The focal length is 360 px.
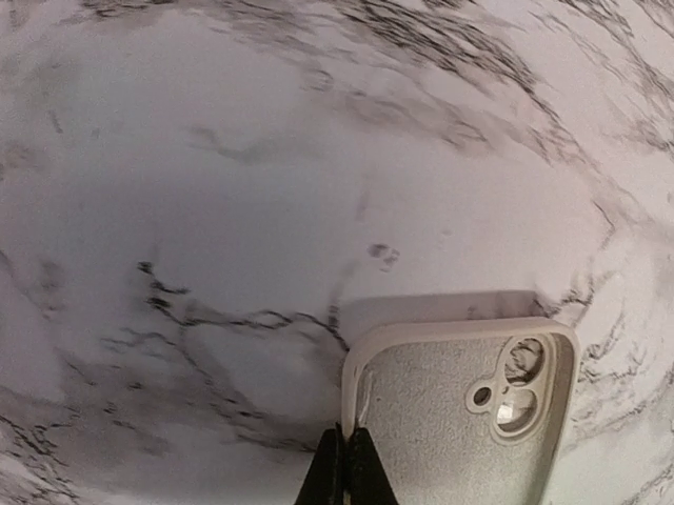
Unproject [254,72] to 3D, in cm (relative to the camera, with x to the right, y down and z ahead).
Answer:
(-2.4, -5.1, 8.6)

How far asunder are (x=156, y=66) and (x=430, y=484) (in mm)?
156

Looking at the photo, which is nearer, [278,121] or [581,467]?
[278,121]

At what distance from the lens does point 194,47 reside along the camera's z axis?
0.08 meters

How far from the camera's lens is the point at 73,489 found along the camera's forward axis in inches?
3.27

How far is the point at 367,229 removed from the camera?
0.09m

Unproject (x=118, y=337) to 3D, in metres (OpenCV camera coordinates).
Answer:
(-0.063, 0.022, 0.084)

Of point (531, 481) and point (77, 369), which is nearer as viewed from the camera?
point (77, 369)

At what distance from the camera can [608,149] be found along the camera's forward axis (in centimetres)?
10.7

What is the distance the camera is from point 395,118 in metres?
0.09

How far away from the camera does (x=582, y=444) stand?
0.377 feet

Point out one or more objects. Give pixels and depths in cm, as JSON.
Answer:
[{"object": "case", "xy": [442, 437], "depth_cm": 10.0}]

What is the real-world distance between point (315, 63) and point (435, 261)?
65 millimetres

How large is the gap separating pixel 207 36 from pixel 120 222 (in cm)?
5.8

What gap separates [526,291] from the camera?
103 millimetres

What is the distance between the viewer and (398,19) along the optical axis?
0.09 metres

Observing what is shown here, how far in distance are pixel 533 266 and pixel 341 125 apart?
0.07 meters

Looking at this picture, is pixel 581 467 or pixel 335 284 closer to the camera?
pixel 335 284
